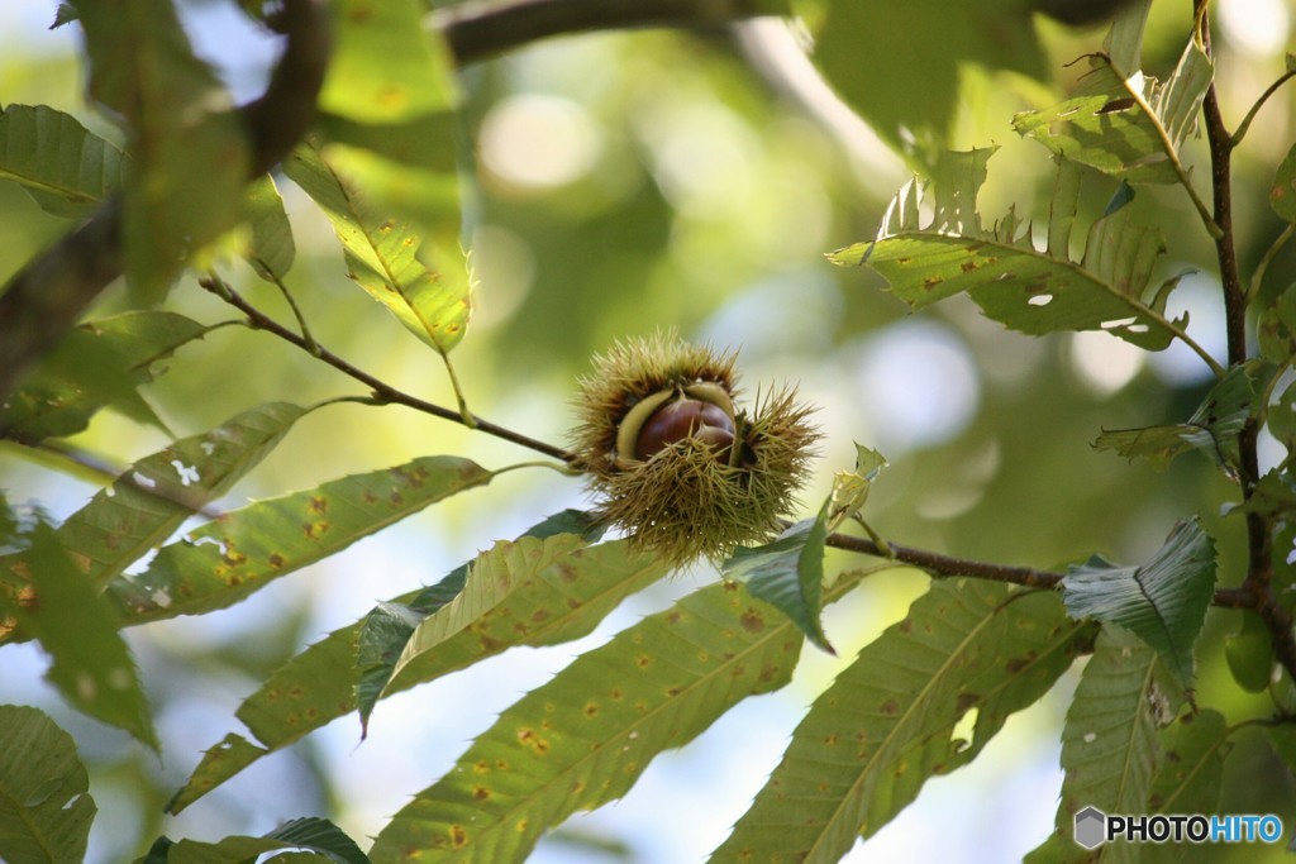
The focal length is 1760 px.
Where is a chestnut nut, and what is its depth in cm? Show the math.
Pixel: (686, 426)
Edges: (639, 432), (733, 423)
Apparent size = √((733 - 639)² + (432 - 423)²) = 94 px
Real size ≈ 2.6 cm
Depth = focal length · real size / apparent size = 1760 · 2.6 / 94 = 48.7 cm
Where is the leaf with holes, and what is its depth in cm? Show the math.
Pixel: (487, 638)
Edges: (176, 797), (654, 559)
Apparent size = √((654 - 176)² + (797 - 559)²) = 534 px
Real size ≈ 13.8 cm
Depth = focal length · real size / apparent size = 1760 · 13.8 / 534 = 45.5 cm
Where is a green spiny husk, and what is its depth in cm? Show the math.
Pixel: (690, 469)
Edges: (581, 383), (784, 514)
Apparent size = √((784 - 581)² + (514 - 383)²) = 242 px
Real size ≈ 6.5 cm
Depth = focal length · real size / apparent size = 1760 · 6.5 / 242 = 47.3 cm
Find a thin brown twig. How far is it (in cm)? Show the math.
Pixel: (372, 381)
Edges: (199, 282), (572, 462)
Apparent size = √((572 - 199)² + (462 - 282)²) = 414 px
Real size ≈ 10.5 cm
Depth = focal length · real size / apparent size = 1760 · 10.5 / 414 = 44.6 cm
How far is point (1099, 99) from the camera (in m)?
0.413
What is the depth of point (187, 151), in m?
0.263
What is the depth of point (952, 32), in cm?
24.6
